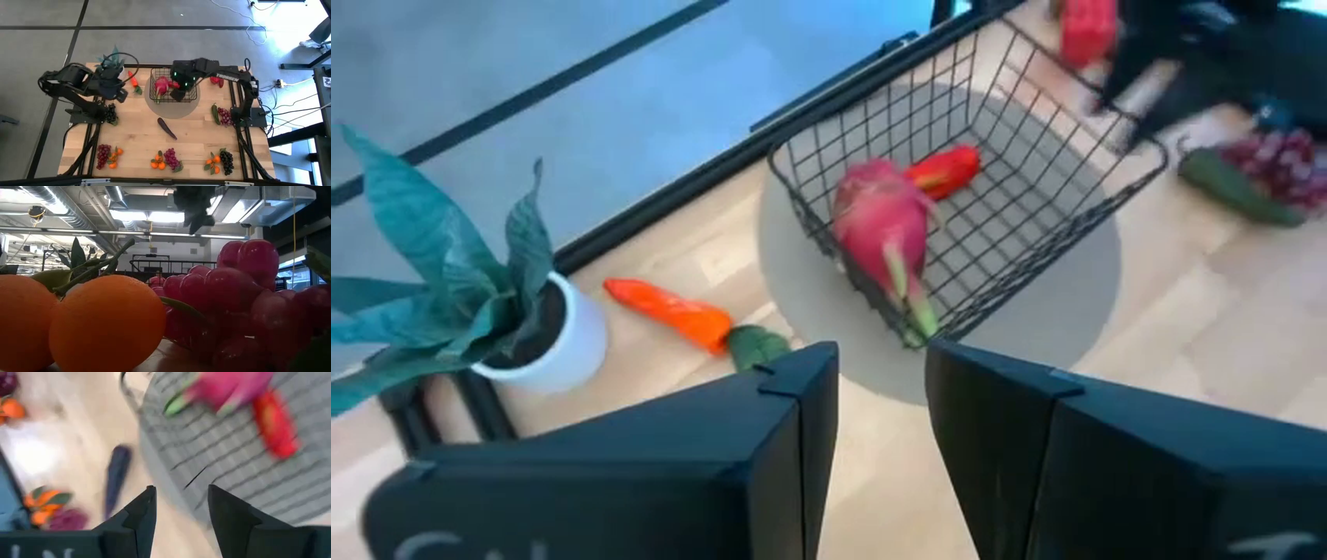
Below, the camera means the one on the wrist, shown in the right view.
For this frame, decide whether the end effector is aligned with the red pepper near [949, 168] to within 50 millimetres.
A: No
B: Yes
A
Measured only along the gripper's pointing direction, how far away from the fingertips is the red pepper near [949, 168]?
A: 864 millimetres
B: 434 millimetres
B
